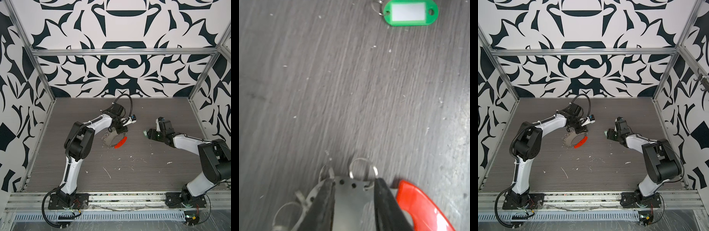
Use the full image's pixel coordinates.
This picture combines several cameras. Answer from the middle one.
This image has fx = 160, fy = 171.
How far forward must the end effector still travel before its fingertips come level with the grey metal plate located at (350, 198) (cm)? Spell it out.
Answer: Two centimetres
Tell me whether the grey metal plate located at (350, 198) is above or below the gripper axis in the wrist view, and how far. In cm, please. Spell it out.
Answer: Four centimetres down
